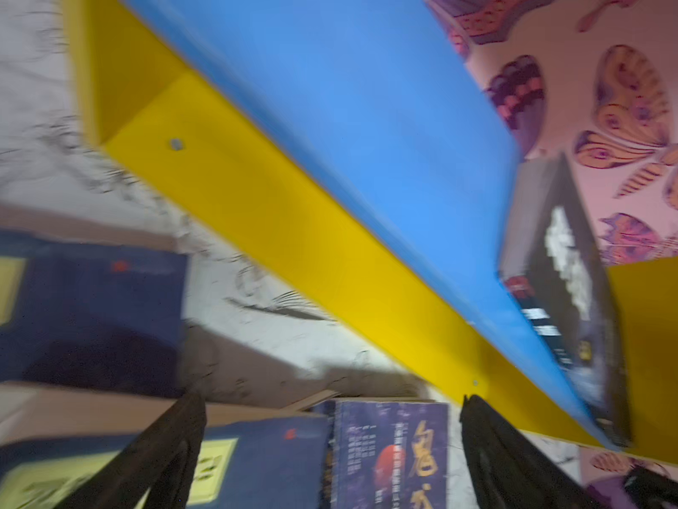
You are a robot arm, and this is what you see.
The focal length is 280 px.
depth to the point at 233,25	0.116 metres
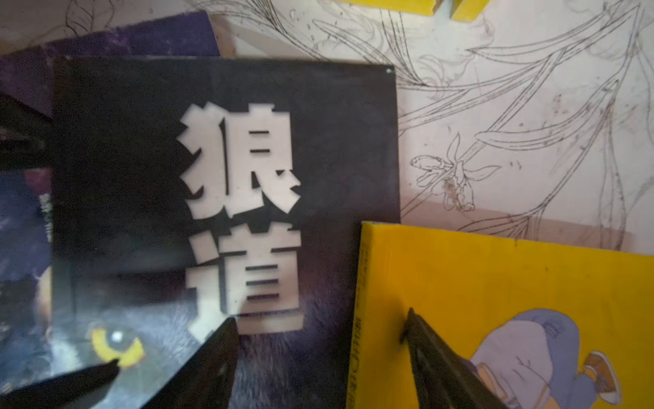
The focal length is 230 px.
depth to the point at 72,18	0.138 metres
